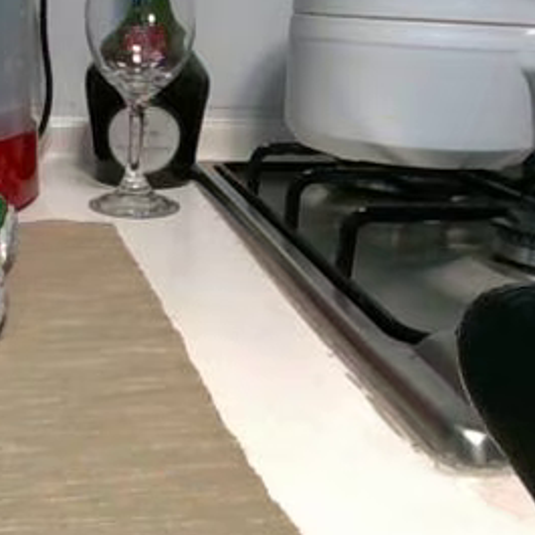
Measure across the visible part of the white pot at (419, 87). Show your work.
Actual size: about 8.8 cm
Edges: (415, 164), (423, 23)
Size in the image = sqrt((423 - 415)^2 + (164 - 23)^2) = 141 px
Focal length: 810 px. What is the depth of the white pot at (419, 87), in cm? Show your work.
Distance = focal length * actual size / size in the image = 810 * 8.8 / 141 = 50.6 cm
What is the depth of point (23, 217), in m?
0.55
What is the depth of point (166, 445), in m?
0.27
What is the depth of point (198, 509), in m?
0.23
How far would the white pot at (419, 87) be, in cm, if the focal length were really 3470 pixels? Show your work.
Distance = focal length * actual size / size in the image = 3470 * 8.8 / 141 = 216.6 cm
